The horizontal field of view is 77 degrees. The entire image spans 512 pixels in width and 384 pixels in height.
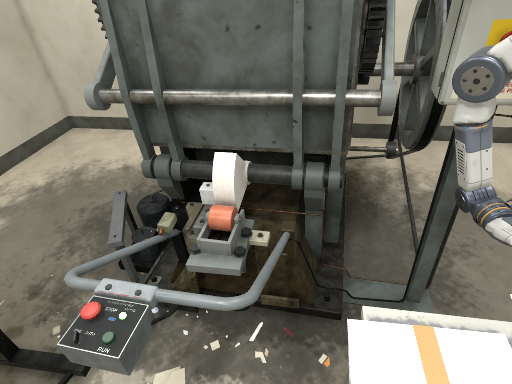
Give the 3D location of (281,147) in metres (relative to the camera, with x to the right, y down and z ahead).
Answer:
(0.093, -0.162, 1.183)

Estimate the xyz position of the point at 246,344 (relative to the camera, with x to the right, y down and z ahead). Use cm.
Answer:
(-3.6, 58.4, 124.4)

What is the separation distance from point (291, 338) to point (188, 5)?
120.4 centimetres

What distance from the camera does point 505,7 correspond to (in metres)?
0.67

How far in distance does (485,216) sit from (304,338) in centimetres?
84.2

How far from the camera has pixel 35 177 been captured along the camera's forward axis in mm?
2398

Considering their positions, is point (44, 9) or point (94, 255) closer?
point (94, 255)

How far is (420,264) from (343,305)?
13.83 inches

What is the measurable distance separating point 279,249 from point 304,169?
35.3cm

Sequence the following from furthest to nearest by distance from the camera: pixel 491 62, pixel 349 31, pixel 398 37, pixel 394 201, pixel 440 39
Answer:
pixel 398 37, pixel 394 201, pixel 440 39, pixel 349 31, pixel 491 62

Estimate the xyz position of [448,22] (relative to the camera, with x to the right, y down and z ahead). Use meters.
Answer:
(0.466, -0.410, 0.786)

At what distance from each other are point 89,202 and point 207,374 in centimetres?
141.2

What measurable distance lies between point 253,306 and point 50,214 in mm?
1460

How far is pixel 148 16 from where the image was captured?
100.4 cm

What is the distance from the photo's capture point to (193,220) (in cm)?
125.7

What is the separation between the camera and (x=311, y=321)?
129.9 cm

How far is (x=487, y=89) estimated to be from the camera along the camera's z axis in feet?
1.80

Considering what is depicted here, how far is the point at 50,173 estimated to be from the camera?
2428 millimetres

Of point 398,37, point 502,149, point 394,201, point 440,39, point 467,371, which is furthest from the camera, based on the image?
point 502,149

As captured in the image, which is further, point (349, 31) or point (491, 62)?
point (349, 31)

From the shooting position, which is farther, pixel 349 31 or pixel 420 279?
pixel 420 279

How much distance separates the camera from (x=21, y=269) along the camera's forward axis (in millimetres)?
1655

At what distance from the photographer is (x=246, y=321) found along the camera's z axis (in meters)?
1.32
